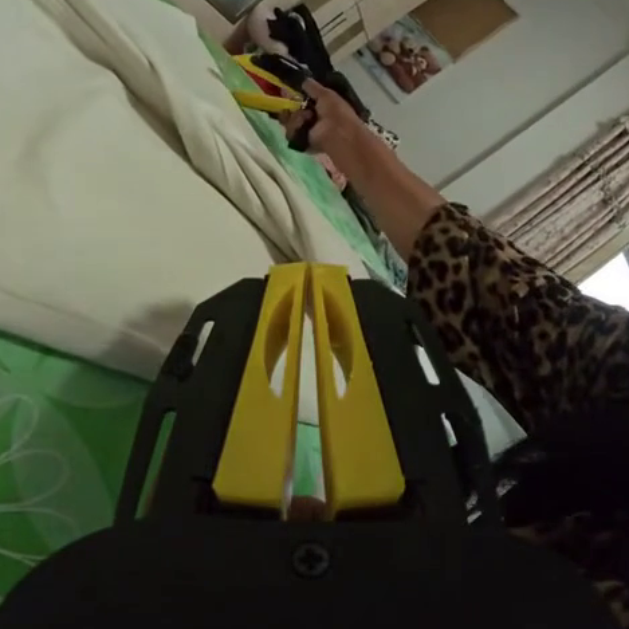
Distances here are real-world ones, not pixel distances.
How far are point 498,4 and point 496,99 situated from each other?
30.98 inches

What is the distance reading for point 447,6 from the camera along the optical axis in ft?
6.72

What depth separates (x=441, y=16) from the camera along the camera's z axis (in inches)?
82.15

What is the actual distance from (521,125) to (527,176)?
37.7 centimetres

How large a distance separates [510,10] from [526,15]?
138 mm

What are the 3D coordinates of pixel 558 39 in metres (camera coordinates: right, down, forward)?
(1.844, -1.937, 1.950)

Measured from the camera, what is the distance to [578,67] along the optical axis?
6.392ft

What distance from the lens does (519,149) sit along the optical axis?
218.4 centimetres

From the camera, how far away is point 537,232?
2112mm

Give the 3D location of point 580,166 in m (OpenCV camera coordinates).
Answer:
(1.712, -0.884, 1.944)

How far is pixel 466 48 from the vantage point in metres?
2.14

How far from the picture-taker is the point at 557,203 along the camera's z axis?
2037mm

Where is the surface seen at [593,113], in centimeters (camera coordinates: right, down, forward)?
(195.8, -131.2, 194.6)

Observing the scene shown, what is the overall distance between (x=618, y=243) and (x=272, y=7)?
2.65 meters

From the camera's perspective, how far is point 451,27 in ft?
6.90

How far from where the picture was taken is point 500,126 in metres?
2.23

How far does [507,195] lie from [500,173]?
15.2cm

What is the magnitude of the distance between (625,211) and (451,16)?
183.0 centimetres
